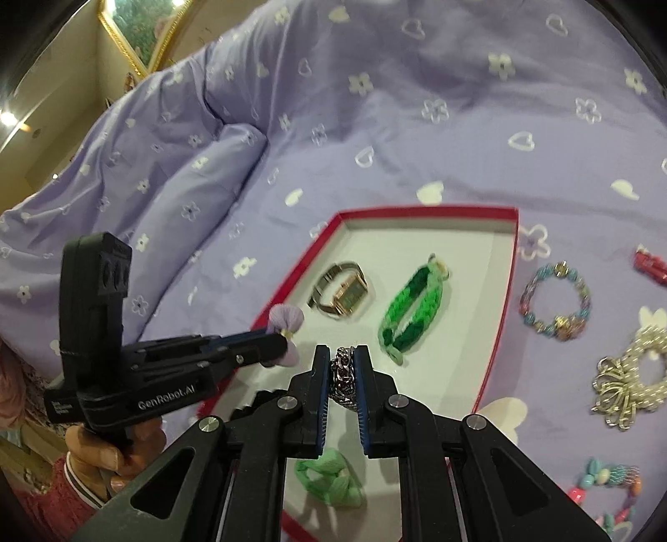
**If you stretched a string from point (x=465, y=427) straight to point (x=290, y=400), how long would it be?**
approx. 5.4 cm

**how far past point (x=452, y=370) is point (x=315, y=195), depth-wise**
approx. 24.4 cm

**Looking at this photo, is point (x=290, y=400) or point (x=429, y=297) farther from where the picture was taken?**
point (x=429, y=297)

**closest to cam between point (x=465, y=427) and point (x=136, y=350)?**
point (x=465, y=427)

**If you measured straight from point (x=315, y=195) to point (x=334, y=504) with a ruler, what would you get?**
approx. 39.9 cm

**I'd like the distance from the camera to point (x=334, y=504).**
approx. 11.6 cm

